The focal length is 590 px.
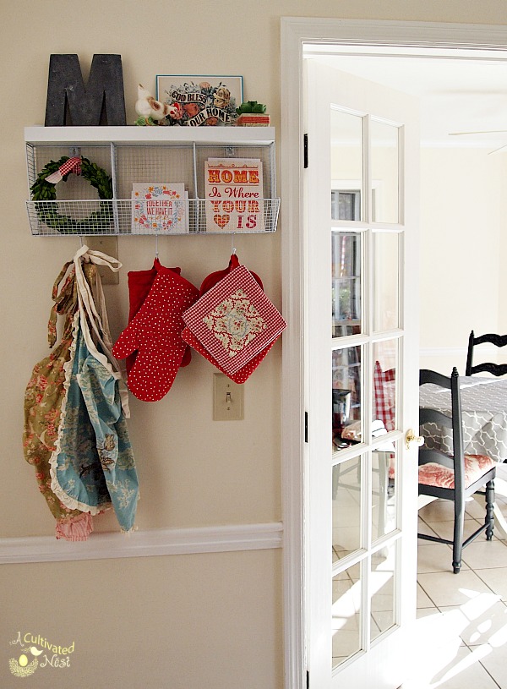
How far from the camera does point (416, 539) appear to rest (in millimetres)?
2225

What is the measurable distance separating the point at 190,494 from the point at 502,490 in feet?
7.92

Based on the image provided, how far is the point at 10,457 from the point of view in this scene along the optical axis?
160 cm

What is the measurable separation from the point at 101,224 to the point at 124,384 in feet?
1.36

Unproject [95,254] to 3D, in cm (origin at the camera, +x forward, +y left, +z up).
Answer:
(151, 40, 23)

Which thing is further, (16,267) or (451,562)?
(451,562)

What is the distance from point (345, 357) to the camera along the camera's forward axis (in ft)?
6.40

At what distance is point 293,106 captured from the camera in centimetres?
157

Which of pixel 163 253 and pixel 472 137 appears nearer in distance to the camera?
pixel 163 253

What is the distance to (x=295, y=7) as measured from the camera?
156cm

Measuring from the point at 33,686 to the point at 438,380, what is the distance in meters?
2.06

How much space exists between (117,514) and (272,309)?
66 centimetres

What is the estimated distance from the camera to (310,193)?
181 centimetres

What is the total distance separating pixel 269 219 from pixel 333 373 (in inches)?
23.4

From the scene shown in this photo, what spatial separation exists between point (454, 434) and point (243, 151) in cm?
184

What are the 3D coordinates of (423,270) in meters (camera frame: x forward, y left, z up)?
(4.70, -1.34, 0.58)

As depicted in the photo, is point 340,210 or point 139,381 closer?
point 139,381

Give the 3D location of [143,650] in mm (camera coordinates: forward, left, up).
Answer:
(1669, 310, -859)

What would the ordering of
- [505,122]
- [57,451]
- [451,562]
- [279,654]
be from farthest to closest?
[505,122]
[451,562]
[279,654]
[57,451]

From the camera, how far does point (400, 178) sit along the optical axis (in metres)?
2.07

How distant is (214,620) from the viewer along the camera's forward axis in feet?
5.54

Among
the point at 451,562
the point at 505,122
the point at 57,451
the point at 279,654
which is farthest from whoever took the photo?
the point at 505,122

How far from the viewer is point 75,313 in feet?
4.90
